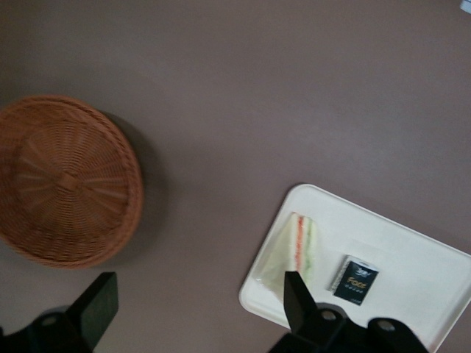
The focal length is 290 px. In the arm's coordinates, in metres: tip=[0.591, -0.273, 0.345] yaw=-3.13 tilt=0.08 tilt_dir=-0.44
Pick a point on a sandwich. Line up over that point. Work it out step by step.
Sandwich: pixel (294, 251)
Spot straight below the gripper: (243, 184)
Offset right in the image ≈ 0.092 m
Offset up in the image ≈ -0.122 m
Image right, in the arm's axes = (cos(yaw), sin(yaw)) = (cos(-3.13), sin(-3.13)) = (-1.000, -0.012)
Image up, in the arm's axes = (-sin(yaw), cos(yaw)) = (0.012, -1.000)
Move = offset right × image right + offset up × image up = 0.092 × (-1.000, -0.012) + (-0.122) × (0.012, -1.000) = (-0.093, 0.121) m
Target = tip + move = (0.591, -0.273) + (-0.093, 0.121) = (0.498, -0.152) m
Length of the move = √((-0.093)² + 0.121²) = 0.153 m
Lined up before the move (within 0.02 m)? 0.153 ≥ 0.02, so no
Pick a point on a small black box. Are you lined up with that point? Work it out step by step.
Small black box: pixel (355, 279)
Spot straight below the gripper: (243, 184)
Offset right in the image ≈ 0.190 m
Offset up in the image ≈ -0.157 m
Image right, in the arm's axes = (cos(yaw), sin(yaw)) = (cos(-3.13), sin(-3.13)) = (-1.000, -0.012)
Image up, in the arm's axes = (-sin(yaw), cos(yaw)) = (0.012, -1.000)
Move = offset right × image right + offset up × image up = 0.190 × (-1.000, -0.012) + (-0.157) × (0.012, -1.000) = (-0.192, 0.155) m
Target = tip + move = (0.591, -0.273) + (-0.192, 0.155) = (0.399, -0.118) m
Length of the move = √((-0.192)² + 0.155²) = 0.247 m
Lined up (within 0.02 m)? 0.247 ≥ 0.02, so no
